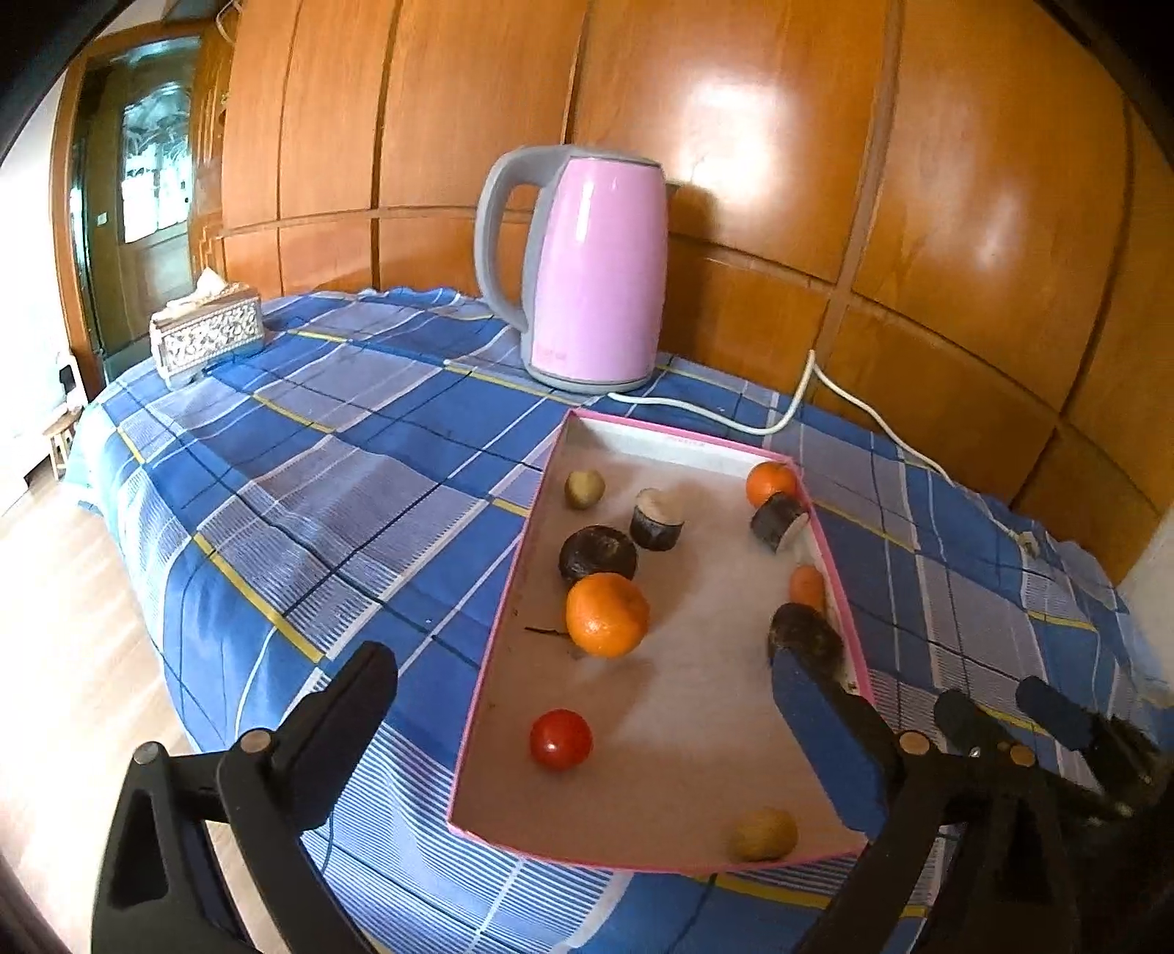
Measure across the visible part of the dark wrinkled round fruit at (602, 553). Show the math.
True size ≈ 4.4 cm
Edge pixels: (558, 557), (637, 550)
Size in the image = √((637 - 558)² + (557 - 550)²) = 79 px
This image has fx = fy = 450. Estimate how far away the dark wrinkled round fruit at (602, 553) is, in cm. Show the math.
Depth = focal length × true size / size in the image = 450 × 4.4 / 79 = 25.1 cm
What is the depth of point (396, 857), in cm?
13.5
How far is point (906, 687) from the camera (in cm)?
21.8
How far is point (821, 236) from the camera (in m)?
0.402
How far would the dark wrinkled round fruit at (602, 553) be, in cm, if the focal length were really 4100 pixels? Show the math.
Depth = focal length × true size / size in the image = 4100 × 4.4 / 79 = 228.4 cm
